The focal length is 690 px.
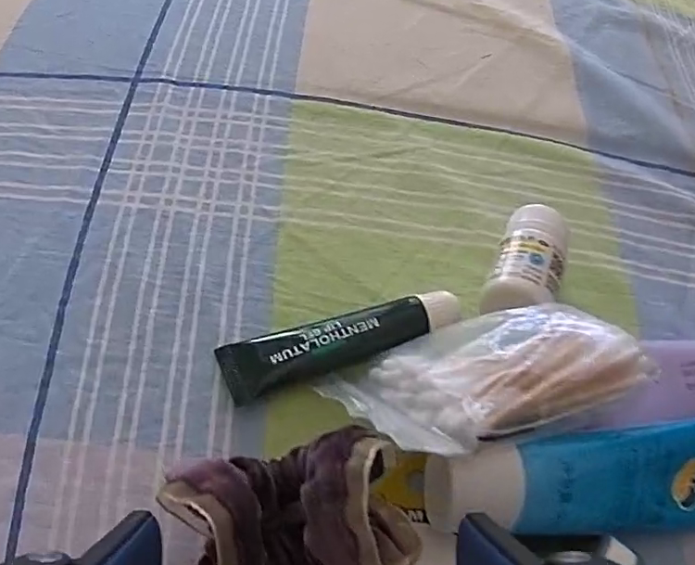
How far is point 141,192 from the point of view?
0.26m

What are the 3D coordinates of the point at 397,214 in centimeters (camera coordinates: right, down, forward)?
(2.0, -2.7, 27.5)

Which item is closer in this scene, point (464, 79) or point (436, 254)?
point (436, 254)

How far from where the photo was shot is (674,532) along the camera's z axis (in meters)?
0.21

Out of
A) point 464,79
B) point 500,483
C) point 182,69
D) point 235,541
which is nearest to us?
point 235,541

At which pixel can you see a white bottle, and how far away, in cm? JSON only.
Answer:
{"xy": [525, 256], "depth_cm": 24.0}

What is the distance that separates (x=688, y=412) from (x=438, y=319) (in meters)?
0.10

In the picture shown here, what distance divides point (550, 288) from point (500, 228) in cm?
5.4

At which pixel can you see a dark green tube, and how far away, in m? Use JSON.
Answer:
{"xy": [334, 349], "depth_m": 0.221}

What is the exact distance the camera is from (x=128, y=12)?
0.33m

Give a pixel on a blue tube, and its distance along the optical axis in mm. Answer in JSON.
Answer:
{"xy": [613, 490], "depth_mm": 193}

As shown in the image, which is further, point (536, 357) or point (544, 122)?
point (544, 122)

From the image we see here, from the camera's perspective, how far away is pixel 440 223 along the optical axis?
27.7cm

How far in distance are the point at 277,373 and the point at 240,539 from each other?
7.4cm

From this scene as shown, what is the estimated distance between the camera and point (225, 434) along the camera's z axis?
0.689 feet

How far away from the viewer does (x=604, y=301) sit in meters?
0.27

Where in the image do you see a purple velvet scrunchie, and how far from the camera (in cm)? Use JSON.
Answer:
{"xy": [287, 525], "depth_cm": 15.4}

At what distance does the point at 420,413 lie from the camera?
18.8cm

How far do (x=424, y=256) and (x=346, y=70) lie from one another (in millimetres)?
112

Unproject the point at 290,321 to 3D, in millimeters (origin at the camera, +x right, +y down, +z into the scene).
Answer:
(-20, 13, 238)

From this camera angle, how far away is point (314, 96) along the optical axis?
309mm
